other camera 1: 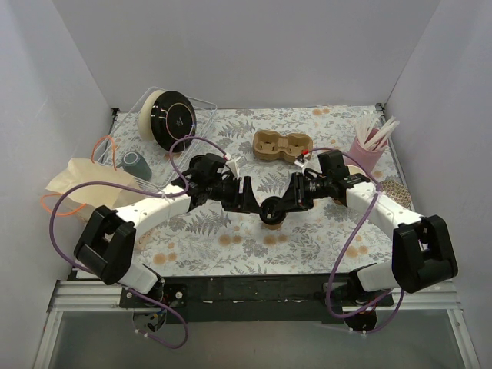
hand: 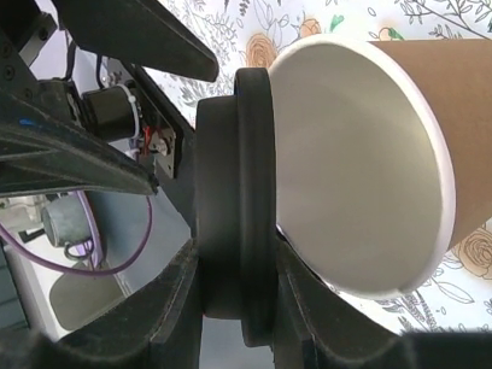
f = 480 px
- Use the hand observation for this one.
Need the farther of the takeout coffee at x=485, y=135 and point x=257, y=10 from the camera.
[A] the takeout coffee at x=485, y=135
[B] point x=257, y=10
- B
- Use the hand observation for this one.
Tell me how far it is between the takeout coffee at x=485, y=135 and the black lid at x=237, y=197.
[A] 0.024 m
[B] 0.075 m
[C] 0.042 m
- B
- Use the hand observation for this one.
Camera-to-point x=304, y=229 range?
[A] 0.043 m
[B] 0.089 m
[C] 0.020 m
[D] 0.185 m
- D
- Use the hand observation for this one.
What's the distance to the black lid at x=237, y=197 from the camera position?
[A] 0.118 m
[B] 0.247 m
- A
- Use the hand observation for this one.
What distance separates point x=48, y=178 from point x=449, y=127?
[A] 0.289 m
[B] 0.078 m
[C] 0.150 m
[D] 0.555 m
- C
